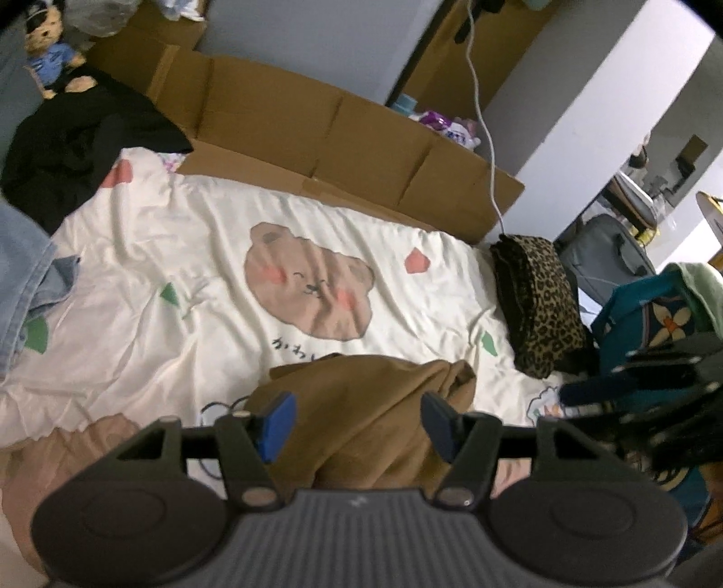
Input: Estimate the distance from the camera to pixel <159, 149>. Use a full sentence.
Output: Pixel <159, 149> sits 48.4 cm from the camera.
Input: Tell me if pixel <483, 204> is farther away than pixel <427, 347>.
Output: yes
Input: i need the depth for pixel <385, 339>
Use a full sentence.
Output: Pixel <385, 339> sits 49.3 cm from the camera.
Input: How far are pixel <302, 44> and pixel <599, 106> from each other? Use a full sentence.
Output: Going straight from pixel <302, 44> to pixel <599, 106> covers 64.0 cm.
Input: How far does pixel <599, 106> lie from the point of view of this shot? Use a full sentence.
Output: The distance from the camera to pixel <599, 106> is 47.1 cm.
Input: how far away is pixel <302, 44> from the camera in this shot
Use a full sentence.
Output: The scene depth at pixel <302, 44> is 50.0 cm.
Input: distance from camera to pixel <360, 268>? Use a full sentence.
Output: The z-distance from the camera to pixel <360, 268> is 56.0 cm.
